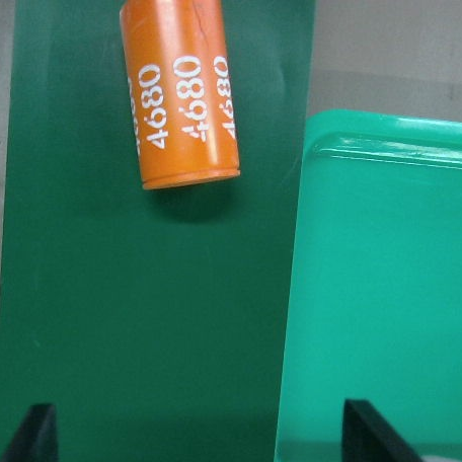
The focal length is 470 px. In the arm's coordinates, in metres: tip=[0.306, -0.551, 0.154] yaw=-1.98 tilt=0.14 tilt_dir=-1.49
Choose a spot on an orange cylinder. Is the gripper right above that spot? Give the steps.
Orange cylinder: pixel (174, 37)
Spot straight below the gripper: (167, 353)
Error right in the image ≈ 0.000 m
Error up in the image ≈ 0.144 m
Image right, in the arm's axes = (cos(yaw), sin(yaw)) = (cos(-1.98), sin(-1.98)) = (-0.398, -0.917)
Image up, in the arm's axes = (-sin(yaw), cos(yaw)) = (0.917, -0.398)
Move = error right × image right + error up × image up = 0.000 × (-0.398, -0.917) + 0.144 × (0.917, -0.398) = (0.132, -0.057) m
Goal = tip + move = (0.306, -0.551) + (0.132, -0.057) = (0.438, -0.608) m
Distance to move = √(0.132² + (-0.057)²) = 0.144 m
Lined up (within 0.02 m)? 0.144 ≥ 0.02, so no
